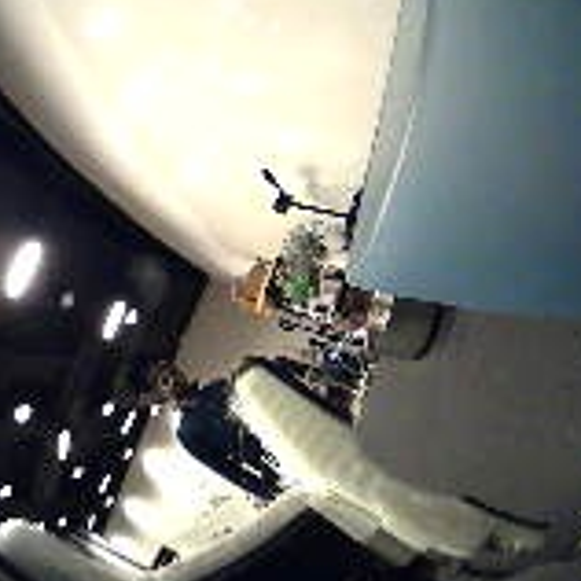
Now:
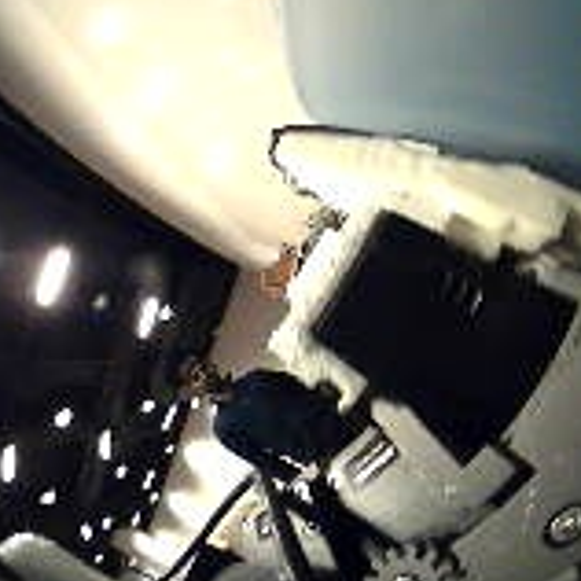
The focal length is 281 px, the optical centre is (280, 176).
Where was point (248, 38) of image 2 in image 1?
[247, 61]
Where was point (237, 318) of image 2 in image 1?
[204, 326]
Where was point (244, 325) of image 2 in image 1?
[212, 334]
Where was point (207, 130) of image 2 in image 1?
[195, 140]
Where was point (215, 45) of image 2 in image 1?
[214, 63]
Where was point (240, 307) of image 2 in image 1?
[208, 316]
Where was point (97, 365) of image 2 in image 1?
[61, 363]
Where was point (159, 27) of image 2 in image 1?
[162, 38]
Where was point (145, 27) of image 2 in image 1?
[147, 36]
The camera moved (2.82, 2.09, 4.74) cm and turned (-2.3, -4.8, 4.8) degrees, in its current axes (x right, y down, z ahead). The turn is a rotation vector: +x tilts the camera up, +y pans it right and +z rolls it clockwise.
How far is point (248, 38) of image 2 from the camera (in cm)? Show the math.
Same point in image 1: (247, 61)
Lens distortion: too large to triangulate
Depth by eye ≈ 74.3 cm
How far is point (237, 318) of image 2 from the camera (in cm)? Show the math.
Same point in image 1: (204, 326)
Lens distortion: too large to triangulate
Depth by eye ≈ 576.9 cm
